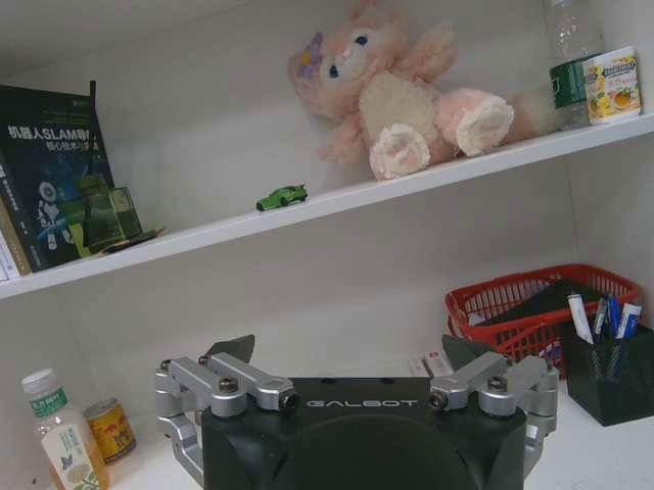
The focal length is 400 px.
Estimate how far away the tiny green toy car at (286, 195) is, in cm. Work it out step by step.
Physical span ≈ 7.4 cm
Opposite edges: (256, 205), (306, 190)
Span in pixels = sqrt((306 - 256)^2 + (205 - 190)^2) = 52 px
Depth = focal length * physical span / span in pixels = 400 * 7.4 / 52 = 56.9 cm
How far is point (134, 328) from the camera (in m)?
0.774
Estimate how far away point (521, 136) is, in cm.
60.3
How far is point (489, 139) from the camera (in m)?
0.487
